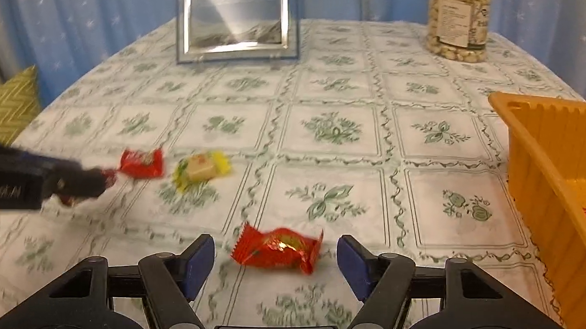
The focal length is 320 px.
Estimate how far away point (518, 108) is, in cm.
16.9
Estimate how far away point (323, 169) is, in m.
0.231
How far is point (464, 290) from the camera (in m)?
0.073
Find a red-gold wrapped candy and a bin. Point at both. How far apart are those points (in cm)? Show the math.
Red-gold wrapped candy: pixel (278, 248), depth: about 15.4 cm
Bin: pixel (544, 161), depth: about 12.0 cm
Offset in the image plane: about 14.7 cm
Depth offset = 15.4 - 12.0 = 3.4 cm
Distance = sqrt(offset in the image plane^2 + depth offset^2) = sqrt(14.7^2 + 3.4^2) = 15.1 cm
